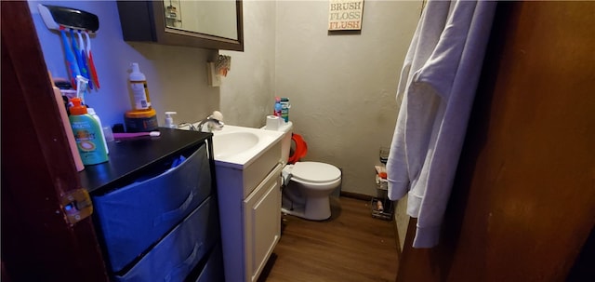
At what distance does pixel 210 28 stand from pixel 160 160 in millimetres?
742

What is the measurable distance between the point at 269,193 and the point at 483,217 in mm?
901

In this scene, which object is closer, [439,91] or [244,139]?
[439,91]

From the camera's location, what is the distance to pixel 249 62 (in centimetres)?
172

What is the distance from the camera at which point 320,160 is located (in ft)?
7.59

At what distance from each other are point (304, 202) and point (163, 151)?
1463 millimetres

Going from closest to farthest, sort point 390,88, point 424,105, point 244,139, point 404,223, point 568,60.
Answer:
1. point 568,60
2. point 424,105
3. point 244,139
4. point 404,223
5. point 390,88

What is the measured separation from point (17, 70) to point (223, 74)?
1117 mm

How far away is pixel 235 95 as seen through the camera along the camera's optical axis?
5.23 feet

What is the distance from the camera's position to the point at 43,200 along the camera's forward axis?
0.39 metres

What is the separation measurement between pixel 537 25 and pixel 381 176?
1608 mm

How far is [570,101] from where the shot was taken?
34 centimetres

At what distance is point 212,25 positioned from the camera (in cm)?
116

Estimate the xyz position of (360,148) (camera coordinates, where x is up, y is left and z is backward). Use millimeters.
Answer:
(-66, -557, -2150)

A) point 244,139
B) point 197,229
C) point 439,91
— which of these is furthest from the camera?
point 244,139

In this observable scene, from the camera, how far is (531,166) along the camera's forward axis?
1.33 feet

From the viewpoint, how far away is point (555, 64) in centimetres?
37

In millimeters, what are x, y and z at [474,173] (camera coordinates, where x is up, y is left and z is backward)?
(-78, -426, -582)

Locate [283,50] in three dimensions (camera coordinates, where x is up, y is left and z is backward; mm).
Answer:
(780, 125, -2096)

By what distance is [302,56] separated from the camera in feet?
6.77

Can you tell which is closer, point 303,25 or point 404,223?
point 404,223

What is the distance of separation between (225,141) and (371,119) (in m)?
1.30

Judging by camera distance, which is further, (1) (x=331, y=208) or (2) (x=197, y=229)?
(1) (x=331, y=208)
